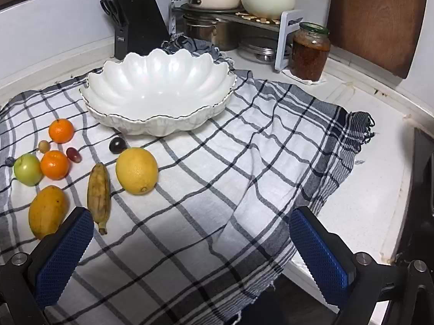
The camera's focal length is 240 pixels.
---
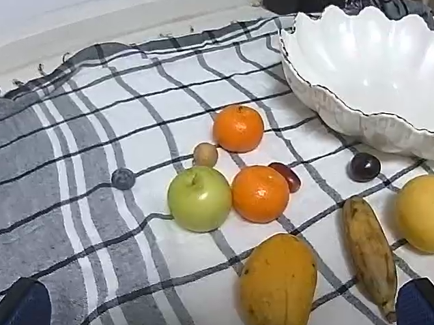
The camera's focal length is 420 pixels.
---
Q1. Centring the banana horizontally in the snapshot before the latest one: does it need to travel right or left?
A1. right

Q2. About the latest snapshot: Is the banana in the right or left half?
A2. right

